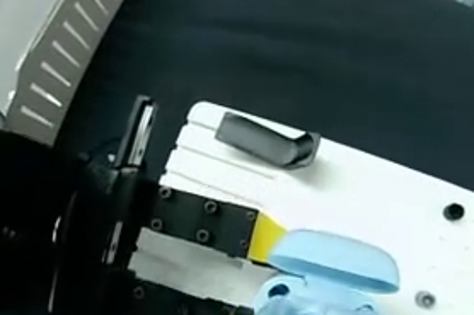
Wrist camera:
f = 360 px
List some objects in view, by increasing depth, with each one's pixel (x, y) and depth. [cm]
1. black plastic part: [224, 227], 14.1 cm
2. black plastic part: [248, 135], 22.5 cm

